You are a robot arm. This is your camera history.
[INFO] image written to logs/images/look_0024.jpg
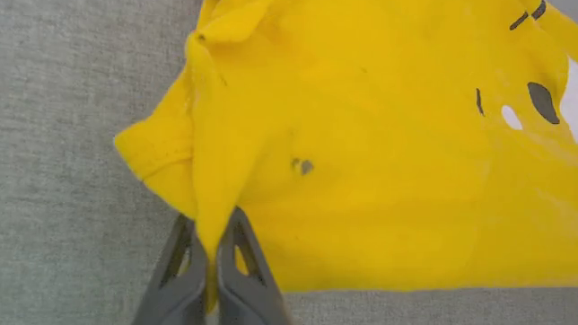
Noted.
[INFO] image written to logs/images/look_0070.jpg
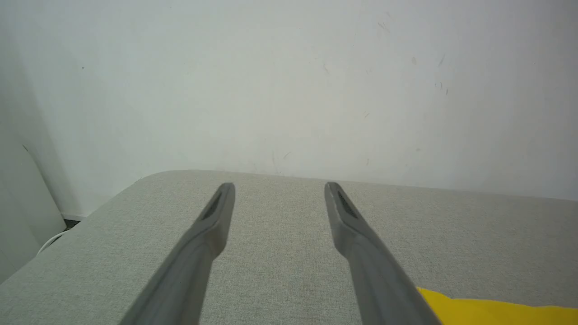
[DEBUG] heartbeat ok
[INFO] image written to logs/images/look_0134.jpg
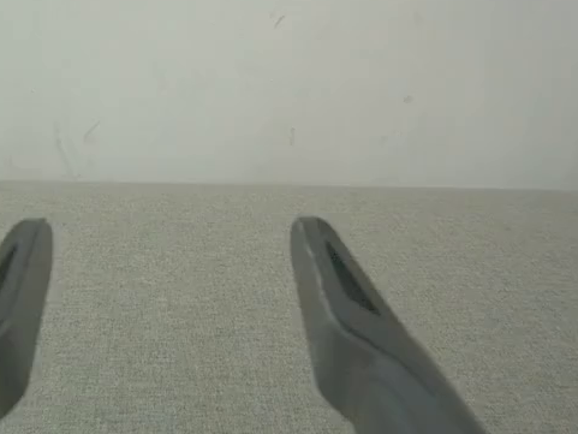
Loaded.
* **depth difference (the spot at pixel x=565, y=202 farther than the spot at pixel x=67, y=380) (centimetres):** 25
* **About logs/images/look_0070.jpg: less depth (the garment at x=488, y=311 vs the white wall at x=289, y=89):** garment
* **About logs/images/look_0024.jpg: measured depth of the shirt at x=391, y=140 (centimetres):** 18
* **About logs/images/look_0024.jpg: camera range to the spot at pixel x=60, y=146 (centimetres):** 13
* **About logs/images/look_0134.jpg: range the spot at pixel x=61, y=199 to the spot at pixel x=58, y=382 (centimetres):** 21
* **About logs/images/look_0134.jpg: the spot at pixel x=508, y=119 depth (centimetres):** 71
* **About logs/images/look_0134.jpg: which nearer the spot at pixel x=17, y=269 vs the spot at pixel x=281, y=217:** spot at pixel x=17, y=269
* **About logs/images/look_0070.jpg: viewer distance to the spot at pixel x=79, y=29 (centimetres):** 55
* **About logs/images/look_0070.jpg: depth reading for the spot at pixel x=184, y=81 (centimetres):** 58
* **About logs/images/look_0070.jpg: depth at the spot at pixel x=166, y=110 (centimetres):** 61
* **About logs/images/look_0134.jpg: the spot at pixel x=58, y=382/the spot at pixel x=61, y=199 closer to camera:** spot at pixel x=58, y=382
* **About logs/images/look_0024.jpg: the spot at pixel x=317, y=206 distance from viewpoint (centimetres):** 16
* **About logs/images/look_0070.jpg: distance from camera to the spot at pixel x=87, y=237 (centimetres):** 31
